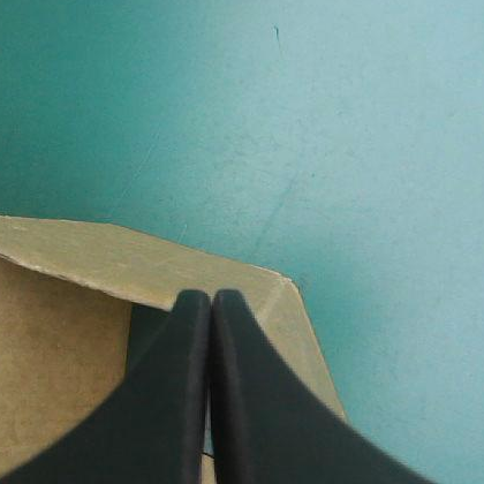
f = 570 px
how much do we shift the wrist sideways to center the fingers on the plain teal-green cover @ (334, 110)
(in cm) Roughly 7.1 cm right for the plain teal-green cover @ (334, 110).
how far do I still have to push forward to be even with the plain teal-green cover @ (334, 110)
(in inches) About 8.2 in along the axis.
